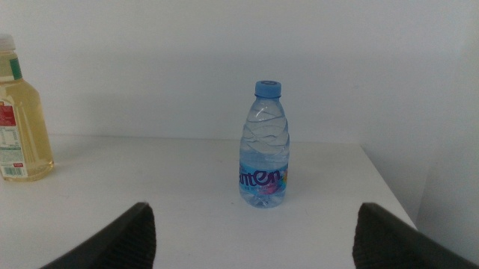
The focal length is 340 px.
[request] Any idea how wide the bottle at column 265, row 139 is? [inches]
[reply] 2.5 in
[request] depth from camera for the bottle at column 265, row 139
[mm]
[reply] 428 mm
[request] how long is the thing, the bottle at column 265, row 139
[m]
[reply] 0.167 m
